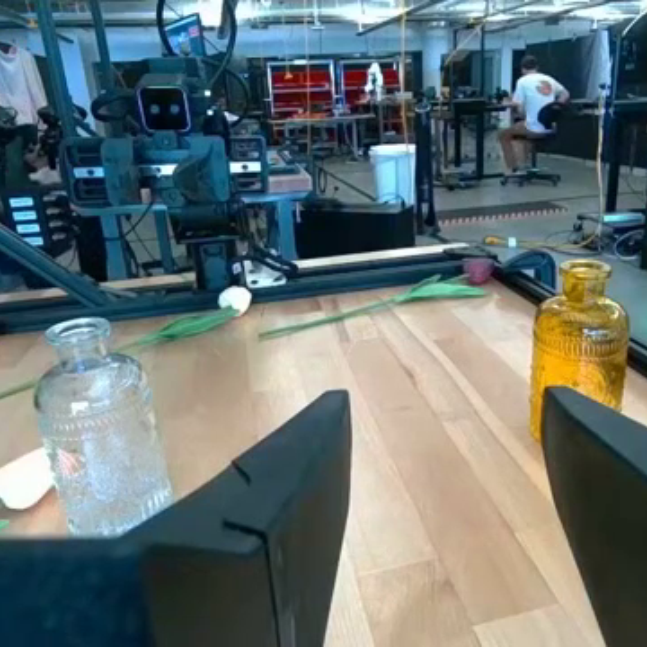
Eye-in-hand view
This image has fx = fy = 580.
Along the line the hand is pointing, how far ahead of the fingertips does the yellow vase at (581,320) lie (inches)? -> 9.8 in.
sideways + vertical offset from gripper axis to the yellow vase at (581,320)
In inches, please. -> Right: 4.6 in and down: 3.0 in.
